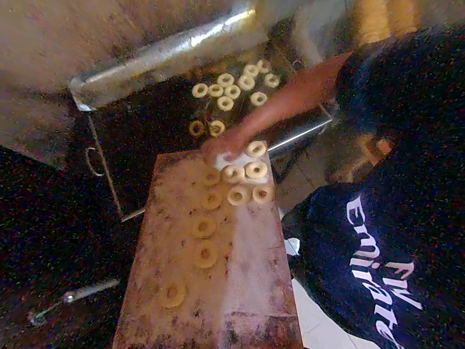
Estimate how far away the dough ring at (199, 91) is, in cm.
90.9
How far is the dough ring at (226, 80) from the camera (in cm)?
92.1
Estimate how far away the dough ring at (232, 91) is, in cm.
92.4
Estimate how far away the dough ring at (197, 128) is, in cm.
85.1
